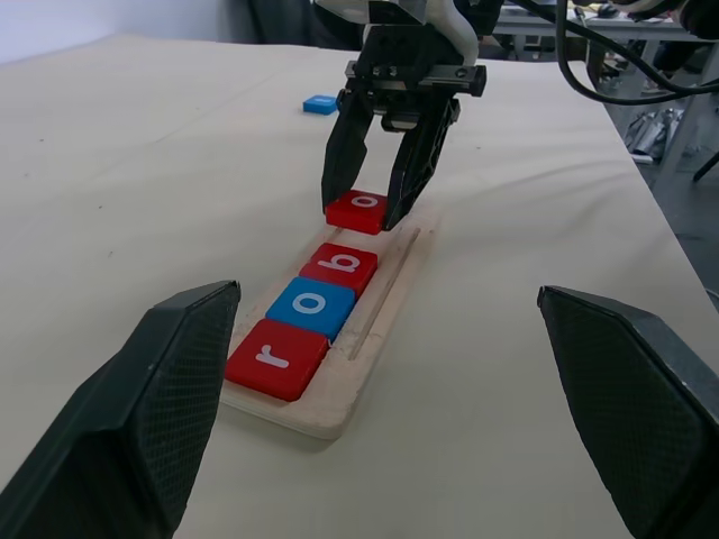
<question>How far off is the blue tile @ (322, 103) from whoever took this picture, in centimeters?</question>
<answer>44.3 centimeters</answer>
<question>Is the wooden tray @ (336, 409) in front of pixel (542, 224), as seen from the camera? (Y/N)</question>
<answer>Y</answer>
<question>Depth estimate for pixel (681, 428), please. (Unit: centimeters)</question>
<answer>6.1 centimeters</answer>
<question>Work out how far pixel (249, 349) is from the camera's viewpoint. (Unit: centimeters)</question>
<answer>17.2 centimeters</answer>
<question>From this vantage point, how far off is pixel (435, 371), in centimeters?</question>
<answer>18.3 centimeters</answer>
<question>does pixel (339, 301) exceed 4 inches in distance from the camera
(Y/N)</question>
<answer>Y</answer>
